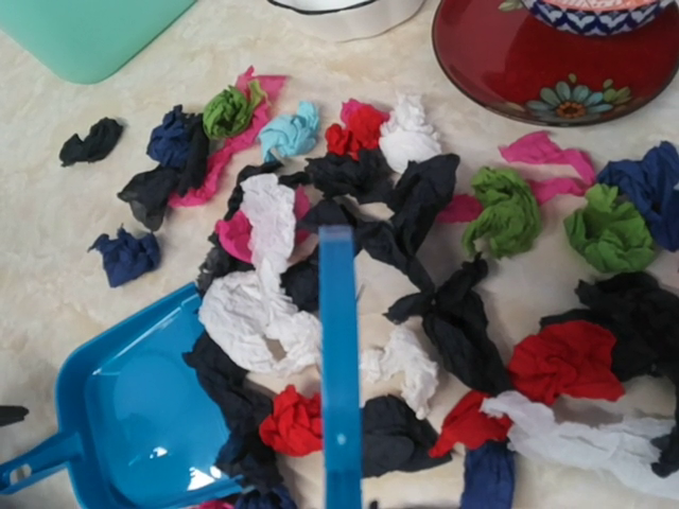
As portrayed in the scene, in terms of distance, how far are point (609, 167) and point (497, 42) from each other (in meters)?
0.124

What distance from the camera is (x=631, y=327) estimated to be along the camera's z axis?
0.239 metres

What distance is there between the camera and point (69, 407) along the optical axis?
31.3 centimetres

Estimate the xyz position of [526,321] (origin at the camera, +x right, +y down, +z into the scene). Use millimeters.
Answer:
(99, 35, 269)

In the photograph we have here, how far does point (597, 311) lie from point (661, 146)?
0.331 ft

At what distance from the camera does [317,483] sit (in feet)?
0.885

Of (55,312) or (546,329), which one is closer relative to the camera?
(546,329)

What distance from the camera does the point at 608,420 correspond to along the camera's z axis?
9.39 inches

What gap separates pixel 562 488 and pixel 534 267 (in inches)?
4.46

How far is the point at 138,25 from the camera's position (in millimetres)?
432

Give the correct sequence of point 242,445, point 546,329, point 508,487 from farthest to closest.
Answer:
point 242,445, point 546,329, point 508,487

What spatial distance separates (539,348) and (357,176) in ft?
0.468

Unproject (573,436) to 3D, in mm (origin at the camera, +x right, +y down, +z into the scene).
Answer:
(106, 81, 222)

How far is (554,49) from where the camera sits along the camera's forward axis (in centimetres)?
31.7

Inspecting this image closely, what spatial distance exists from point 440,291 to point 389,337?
36 mm

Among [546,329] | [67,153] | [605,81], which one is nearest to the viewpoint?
[546,329]

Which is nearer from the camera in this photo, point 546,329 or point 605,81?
point 546,329

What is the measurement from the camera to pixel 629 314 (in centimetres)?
24.1

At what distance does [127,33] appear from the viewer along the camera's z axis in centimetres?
43.1

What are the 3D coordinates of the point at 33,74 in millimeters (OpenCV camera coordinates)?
(-314, -188, 505)

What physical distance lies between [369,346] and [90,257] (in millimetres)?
222

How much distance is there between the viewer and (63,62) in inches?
16.56

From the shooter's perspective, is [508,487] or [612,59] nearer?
[508,487]
